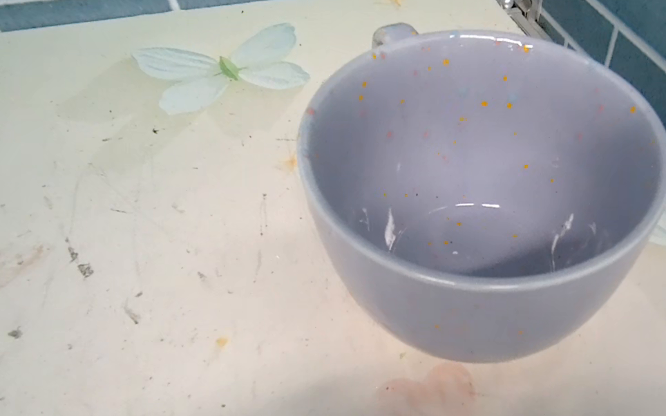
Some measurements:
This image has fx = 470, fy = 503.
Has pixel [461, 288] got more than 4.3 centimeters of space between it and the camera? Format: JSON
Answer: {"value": true}
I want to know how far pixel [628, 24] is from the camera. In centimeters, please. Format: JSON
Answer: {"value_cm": 32}
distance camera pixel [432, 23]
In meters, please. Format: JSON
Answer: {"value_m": 0.36}
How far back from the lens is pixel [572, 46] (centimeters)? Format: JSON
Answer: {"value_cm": 40}
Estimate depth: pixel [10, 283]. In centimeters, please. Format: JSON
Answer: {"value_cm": 24}
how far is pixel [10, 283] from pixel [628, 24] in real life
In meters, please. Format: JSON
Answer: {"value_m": 0.39}
